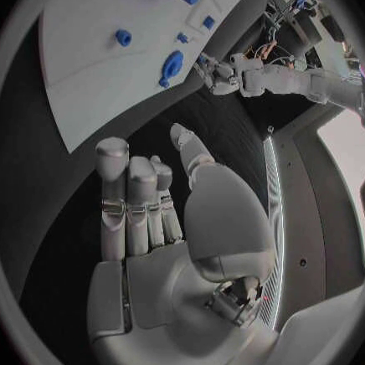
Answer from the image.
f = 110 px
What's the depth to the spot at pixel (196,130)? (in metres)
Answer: Around 1.014 m.
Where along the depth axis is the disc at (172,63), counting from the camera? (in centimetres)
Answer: Around 18.7 cm.
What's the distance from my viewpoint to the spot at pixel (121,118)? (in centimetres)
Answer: Around 22.5 cm.
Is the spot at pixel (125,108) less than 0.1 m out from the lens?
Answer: No.
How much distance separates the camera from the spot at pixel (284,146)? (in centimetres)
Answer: Around 173.7 cm.
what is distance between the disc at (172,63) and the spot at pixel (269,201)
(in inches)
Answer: Around 75.4 in.
